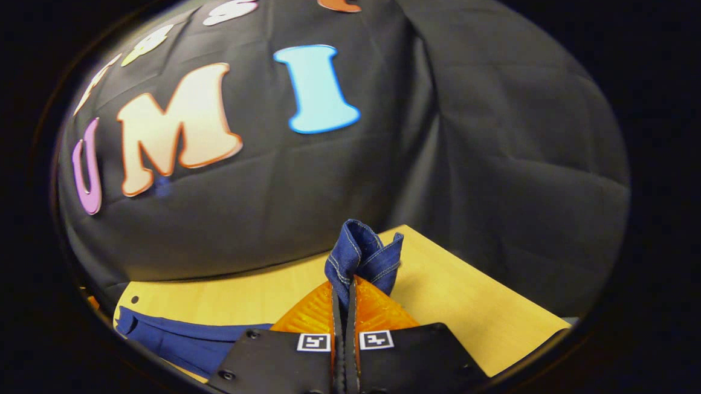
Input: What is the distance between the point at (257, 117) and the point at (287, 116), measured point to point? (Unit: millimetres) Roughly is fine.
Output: approximately 70 millimetres
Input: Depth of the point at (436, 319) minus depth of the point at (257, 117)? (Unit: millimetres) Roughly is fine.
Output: approximately -133 millimetres
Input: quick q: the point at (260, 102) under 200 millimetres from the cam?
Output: no
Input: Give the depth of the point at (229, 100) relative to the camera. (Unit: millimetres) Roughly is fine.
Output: approximately 324 millimetres
